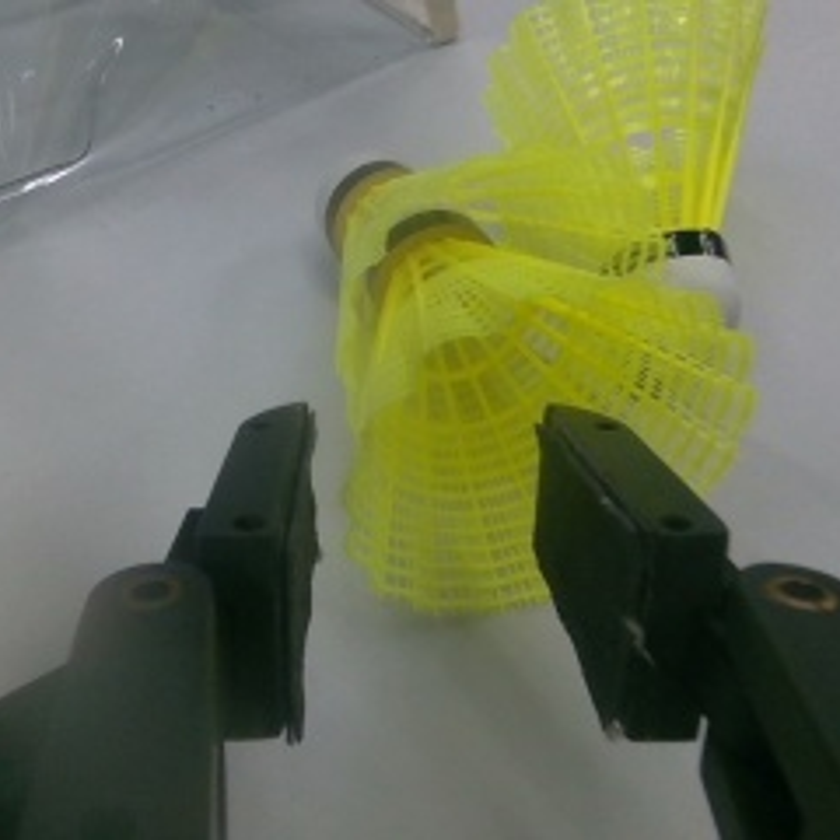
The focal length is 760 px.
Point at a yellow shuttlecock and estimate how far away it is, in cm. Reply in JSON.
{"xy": [621, 75], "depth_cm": 15.7}
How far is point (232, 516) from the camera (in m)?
0.075
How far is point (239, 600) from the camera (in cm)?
7.2
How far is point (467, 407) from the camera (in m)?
0.123
